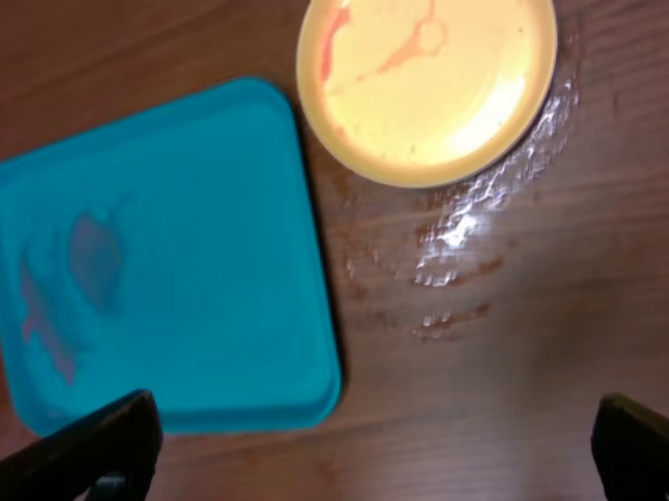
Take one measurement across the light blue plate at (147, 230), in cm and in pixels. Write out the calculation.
Actual size ≈ 31.1 cm
Edges: (124, 120), (187, 432)
Size in the image = √((187 - 124)² + (432 - 120)²) = 318 px
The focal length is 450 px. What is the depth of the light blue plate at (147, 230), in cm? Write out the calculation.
Depth = focal length · actual size / size in the image = 450 · 31.1 / 318 = 44.0 cm
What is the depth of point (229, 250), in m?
0.416
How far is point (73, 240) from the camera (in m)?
0.479
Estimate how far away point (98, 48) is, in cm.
45.2
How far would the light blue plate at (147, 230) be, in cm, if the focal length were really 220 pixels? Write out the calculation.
Depth = focal length · actual size / size in the image = 220 · 31.1 / 318 = 21.5 cm
